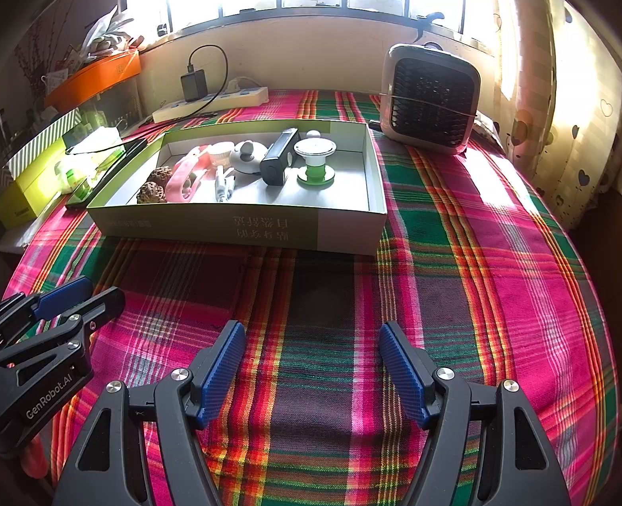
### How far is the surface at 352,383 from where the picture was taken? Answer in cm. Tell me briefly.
The surface at 352,383 has a depth from the camera of 10.5cm.

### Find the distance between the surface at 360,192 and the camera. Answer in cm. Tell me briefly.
From the viewpoint of this photo, the surface at 360,192 is 19.6cm away.

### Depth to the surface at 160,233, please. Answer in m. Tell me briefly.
The estimated depth of the surface at 160,233 from the camera is 0.158m.

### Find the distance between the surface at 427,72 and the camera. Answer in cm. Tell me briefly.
From where the picture was taken, the surface at 427,72 is about 19.1cm away.

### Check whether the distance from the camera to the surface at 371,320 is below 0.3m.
yes

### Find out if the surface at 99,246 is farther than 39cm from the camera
no

